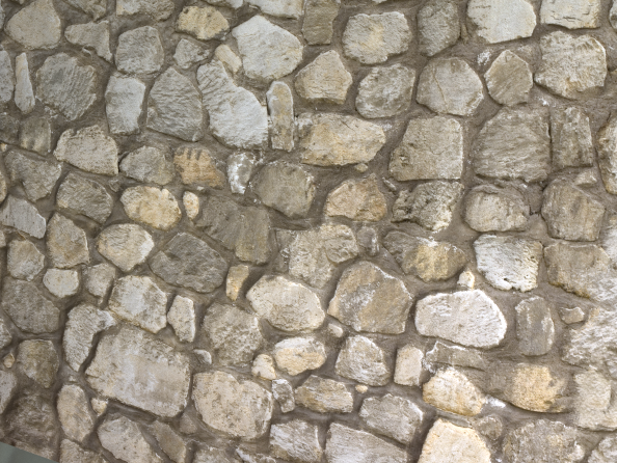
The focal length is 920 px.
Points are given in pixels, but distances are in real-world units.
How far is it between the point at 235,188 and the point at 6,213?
2.46ft

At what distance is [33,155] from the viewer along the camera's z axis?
258 cm

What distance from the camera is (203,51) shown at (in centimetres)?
232

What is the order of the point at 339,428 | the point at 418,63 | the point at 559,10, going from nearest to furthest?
the point at 559,10, the point at 418,63, the point at 339,428

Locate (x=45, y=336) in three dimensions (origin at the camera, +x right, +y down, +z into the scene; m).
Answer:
(-0.76, 0.31, 2.67)

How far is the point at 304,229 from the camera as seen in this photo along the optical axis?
7.43 feet

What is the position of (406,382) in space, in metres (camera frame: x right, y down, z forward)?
(0.24, 0.37, 2.23)

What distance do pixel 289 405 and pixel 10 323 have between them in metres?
0.91

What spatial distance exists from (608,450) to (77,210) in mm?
1505

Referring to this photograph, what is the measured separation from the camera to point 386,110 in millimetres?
2148

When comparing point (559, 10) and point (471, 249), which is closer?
point (559, 10)

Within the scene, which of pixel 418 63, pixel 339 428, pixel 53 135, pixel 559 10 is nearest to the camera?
pixel 559 10

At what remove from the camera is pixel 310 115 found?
2.22 meters

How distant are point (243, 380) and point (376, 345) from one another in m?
0.39

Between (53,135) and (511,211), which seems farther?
(53,135)

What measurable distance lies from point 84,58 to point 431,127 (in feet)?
3.23

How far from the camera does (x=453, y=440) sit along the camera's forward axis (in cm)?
219

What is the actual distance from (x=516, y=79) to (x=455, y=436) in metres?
0.84

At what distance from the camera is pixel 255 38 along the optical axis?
2.25 meters

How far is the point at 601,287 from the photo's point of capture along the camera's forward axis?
1999 mm

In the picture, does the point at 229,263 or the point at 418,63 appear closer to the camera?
the point at 418,63

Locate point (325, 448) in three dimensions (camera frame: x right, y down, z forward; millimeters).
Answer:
(44, 554, 2347)

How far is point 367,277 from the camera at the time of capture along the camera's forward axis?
222 centimetres
